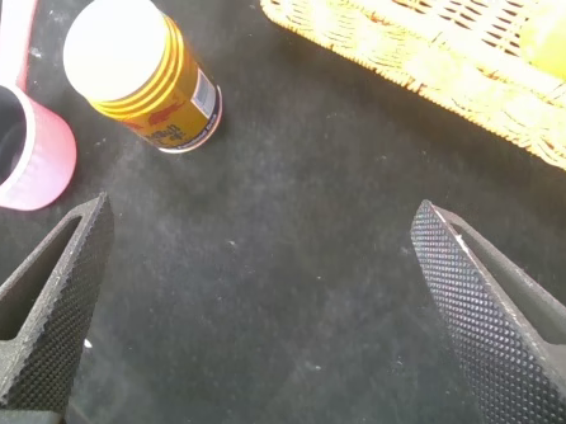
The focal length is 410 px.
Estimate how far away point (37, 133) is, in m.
0.273
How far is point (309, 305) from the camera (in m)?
0.259
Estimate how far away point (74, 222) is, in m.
0.112
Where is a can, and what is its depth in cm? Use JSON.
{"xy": [135, 71], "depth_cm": 20.8}
